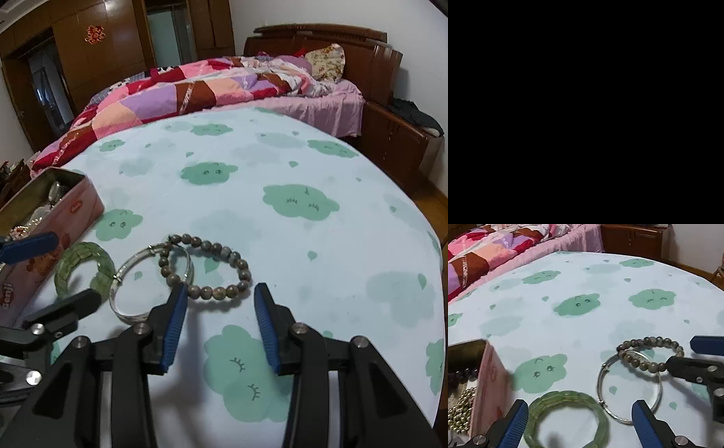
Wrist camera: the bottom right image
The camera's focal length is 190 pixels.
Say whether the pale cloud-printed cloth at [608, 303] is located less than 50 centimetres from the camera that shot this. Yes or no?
Yes
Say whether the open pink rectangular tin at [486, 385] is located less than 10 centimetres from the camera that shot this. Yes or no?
No
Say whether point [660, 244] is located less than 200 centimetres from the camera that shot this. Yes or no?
Yes
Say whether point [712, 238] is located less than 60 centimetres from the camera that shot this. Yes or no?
No
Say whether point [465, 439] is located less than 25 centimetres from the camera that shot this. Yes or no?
Yes
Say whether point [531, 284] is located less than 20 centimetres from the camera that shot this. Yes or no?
No
